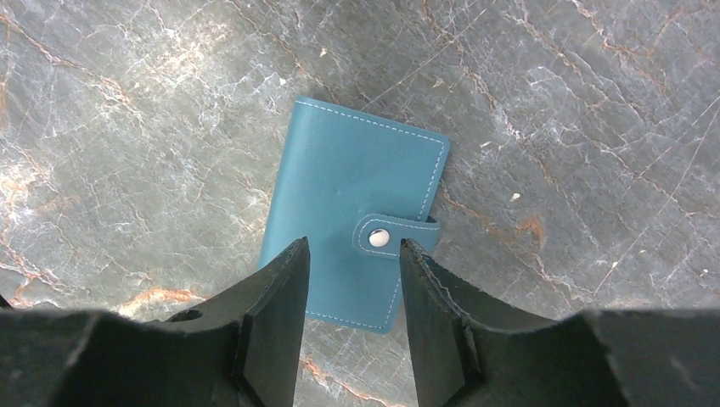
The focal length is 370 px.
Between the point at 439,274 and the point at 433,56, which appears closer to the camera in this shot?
the point at 439,274

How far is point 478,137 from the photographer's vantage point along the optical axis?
187 mm

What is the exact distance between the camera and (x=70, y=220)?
190 mm

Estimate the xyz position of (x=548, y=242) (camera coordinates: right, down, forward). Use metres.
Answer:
(0.105, 0.021, 0.201)

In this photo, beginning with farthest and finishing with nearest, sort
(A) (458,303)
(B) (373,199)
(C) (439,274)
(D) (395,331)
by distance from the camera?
(D) (395,331) > (B) (373,199) > (C) (439,274) > (A) (458,303)

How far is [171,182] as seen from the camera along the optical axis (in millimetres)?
188

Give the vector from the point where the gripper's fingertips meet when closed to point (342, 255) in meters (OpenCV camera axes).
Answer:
(-0.006, 0.008, 0.030)

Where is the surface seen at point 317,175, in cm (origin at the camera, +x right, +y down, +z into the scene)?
(-1.9, -1.4, 17.1)

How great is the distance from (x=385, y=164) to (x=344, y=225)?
1.36 inches

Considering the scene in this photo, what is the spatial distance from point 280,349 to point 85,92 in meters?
0.169

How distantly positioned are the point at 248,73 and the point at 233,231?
3.19 inches

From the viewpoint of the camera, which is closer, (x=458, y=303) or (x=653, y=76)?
(x=458, y=303)

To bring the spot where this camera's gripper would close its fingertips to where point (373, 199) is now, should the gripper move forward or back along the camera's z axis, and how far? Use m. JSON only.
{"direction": "forward", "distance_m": 0.024}

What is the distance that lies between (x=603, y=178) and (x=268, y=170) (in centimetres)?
17.7

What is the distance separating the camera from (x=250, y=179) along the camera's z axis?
0.619 feet

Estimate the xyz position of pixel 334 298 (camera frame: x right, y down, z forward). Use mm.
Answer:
(-12, 46, 183)

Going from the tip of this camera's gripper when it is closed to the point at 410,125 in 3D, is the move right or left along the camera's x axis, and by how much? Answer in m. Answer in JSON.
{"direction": "right", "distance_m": 0.028}

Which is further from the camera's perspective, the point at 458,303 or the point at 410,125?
the point at 410,125

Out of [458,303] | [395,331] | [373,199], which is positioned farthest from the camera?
[395,331]

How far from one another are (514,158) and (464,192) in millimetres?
31

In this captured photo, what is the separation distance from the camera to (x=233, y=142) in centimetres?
18.4

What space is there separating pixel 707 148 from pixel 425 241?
0.159 meters

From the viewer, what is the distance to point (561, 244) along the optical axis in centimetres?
20.2

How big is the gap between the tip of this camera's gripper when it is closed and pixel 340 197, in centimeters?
3.2

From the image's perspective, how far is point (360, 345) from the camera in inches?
8.36

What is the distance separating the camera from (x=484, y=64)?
7.06 inches

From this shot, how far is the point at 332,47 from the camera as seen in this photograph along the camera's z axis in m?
0.175
